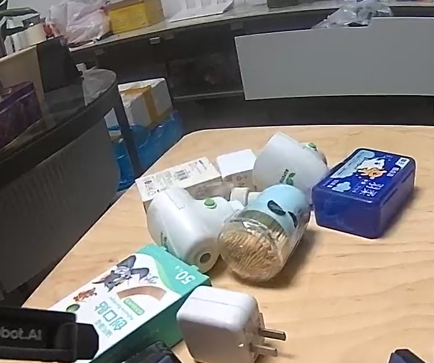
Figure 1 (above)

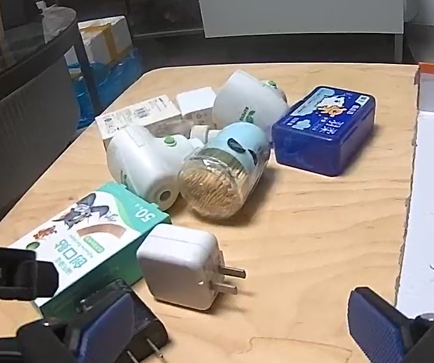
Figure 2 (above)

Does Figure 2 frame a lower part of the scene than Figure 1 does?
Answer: yes
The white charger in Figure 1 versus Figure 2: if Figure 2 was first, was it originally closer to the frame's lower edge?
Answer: no
